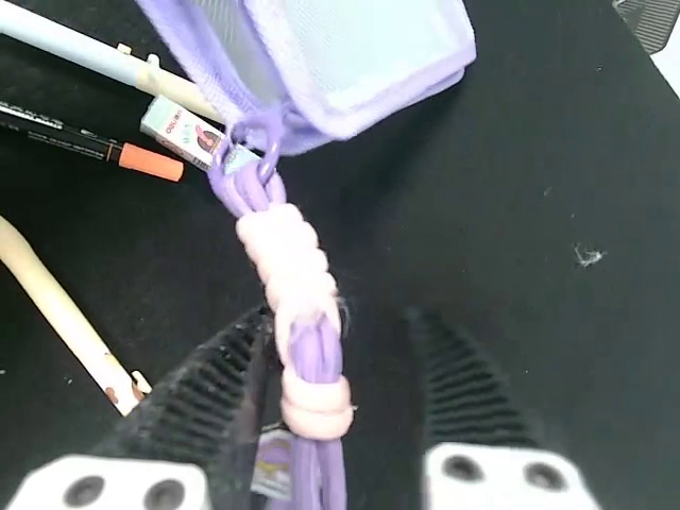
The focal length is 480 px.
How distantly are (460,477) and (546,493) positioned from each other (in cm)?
1.2

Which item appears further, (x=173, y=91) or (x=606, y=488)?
(x=606, y=488)

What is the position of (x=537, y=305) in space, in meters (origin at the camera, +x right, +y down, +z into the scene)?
(0.125, 0.035, 0.299)

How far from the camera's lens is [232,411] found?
0.311ft

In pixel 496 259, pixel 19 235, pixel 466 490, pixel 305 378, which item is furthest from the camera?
pixel 496 259

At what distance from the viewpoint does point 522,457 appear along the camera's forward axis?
0.08 m

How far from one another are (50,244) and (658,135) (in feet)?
1.32

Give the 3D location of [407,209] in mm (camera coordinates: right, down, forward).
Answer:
(41, -21, 271)

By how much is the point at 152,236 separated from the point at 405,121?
5.98 inches

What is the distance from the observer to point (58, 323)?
0.640 ft

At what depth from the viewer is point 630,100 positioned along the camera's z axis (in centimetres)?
35.3

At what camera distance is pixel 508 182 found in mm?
301

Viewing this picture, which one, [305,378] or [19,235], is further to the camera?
[19,235]

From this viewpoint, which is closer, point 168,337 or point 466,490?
point 466,490

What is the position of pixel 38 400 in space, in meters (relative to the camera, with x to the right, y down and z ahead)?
(-0.118, 0.061, 0.194)

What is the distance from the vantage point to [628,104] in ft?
1.15

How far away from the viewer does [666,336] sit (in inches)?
13.41

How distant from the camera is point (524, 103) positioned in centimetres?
31.3

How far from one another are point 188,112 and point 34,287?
9.8 centimetres

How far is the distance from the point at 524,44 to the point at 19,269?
1.032 feet

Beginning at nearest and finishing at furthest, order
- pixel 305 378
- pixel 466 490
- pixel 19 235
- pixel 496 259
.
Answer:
pixel 466 490 < pixel 305 378 < pixel 19 235 < pixel 496 259

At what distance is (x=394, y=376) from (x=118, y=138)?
17.8 centimetres

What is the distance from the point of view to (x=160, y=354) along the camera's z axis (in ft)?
0.70
